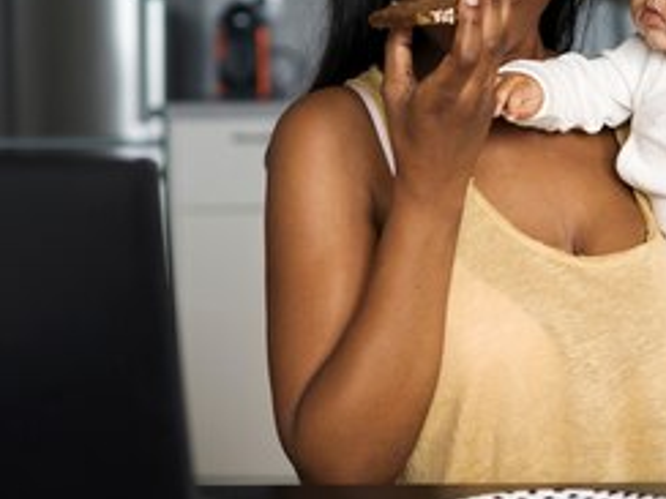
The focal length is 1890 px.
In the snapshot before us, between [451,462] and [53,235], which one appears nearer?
[53,235]

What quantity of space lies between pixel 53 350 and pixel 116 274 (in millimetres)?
53

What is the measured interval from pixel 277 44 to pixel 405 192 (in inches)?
162

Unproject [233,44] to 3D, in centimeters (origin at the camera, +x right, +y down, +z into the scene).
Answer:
(-28, -57, 524)

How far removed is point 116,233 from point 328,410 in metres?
0.76

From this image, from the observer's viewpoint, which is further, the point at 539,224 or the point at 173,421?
the point at 539,224

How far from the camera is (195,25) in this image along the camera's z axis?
556 cm

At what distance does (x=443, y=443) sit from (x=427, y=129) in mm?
304

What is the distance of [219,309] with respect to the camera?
4.90 meters

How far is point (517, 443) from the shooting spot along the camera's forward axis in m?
1.64

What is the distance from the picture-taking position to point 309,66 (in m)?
5.34

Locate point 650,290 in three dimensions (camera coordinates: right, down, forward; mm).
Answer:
(284, 37, 1679)

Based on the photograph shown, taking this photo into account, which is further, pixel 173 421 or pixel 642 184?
pixel 642 184

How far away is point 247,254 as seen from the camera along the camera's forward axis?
491 centimetres

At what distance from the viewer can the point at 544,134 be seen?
1.83 m

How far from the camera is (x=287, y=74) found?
550 cm

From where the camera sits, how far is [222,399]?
4.84 metres

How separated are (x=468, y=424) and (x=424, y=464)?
65 mm

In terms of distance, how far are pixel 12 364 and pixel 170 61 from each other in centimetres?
456

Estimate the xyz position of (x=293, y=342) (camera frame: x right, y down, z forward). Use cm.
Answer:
(-3, 8, 159)

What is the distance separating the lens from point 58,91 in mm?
4838
